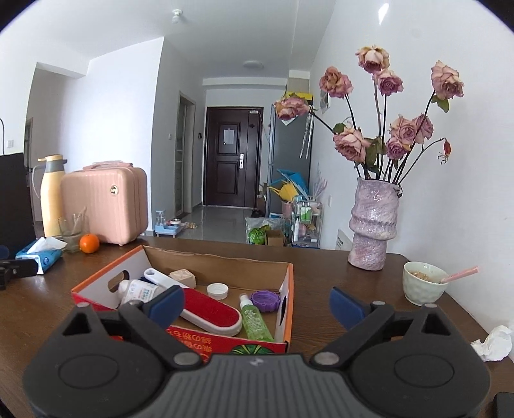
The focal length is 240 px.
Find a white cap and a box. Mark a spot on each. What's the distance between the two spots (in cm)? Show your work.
White cap: pixel (218, 291), depth ≈ 43.0 cm
Box: pixel (243, 276), depth ≈ 46.1 cm
Gap across the image ≈ 5.0 cm
Depth gap = 46.1 - 43.0 = 3.1 cm
Straight-line distance = √(gap across the image² + depth gap²) = √(5.0² + 3.1²) = 5.9 cm
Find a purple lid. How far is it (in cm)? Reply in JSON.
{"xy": [266, 301], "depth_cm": 39.9}
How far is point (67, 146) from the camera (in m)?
2.519
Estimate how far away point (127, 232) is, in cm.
62.2
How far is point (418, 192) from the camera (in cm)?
63.3
